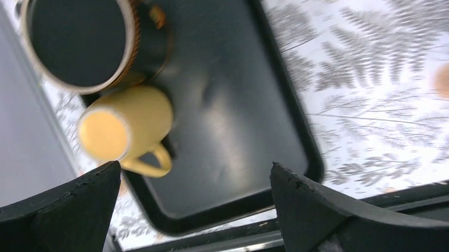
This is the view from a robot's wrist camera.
If this image loads line by line from the top down, which of the yellow cup or the black mug appears on screen first?
Options: the yellow cup | the black mug
the black mug
Cutting away the image from the top down, is the yellow cup gone before the black mug?
Options: no | yes
no
